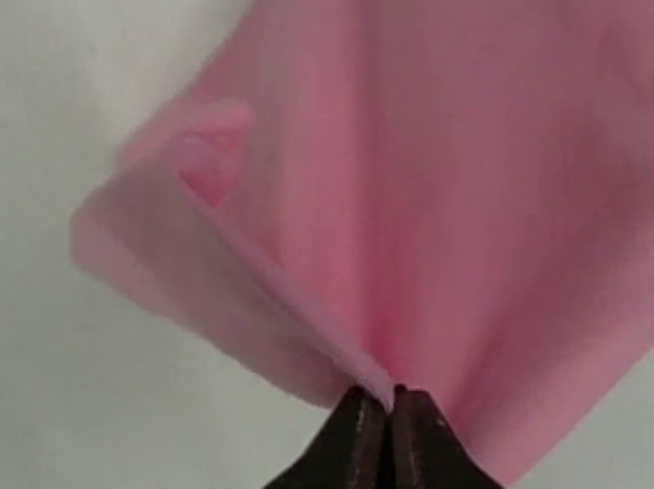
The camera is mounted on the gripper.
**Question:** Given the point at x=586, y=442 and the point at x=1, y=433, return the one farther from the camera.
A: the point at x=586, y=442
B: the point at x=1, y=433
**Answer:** A

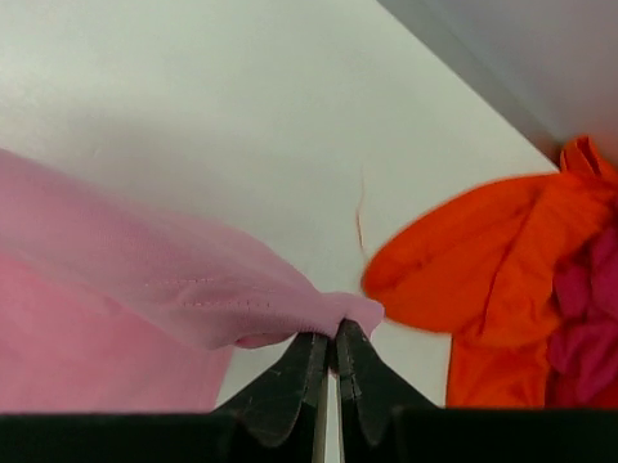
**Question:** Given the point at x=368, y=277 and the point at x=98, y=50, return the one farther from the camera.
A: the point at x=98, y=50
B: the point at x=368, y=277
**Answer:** B

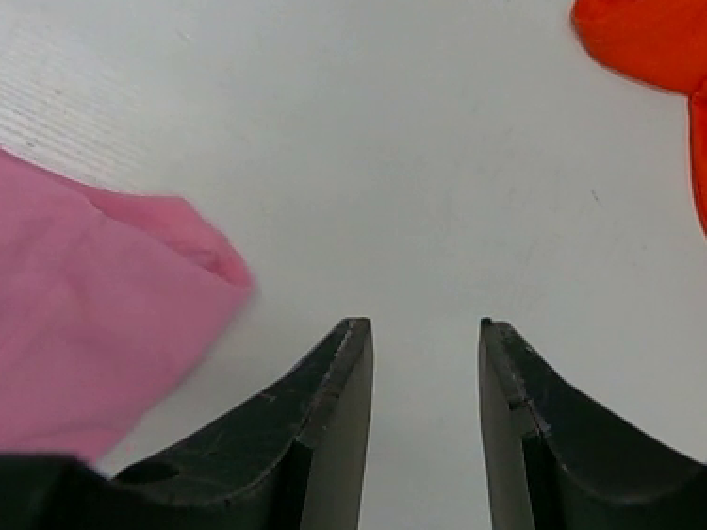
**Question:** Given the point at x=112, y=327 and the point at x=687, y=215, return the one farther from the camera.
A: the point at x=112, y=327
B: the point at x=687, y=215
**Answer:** B

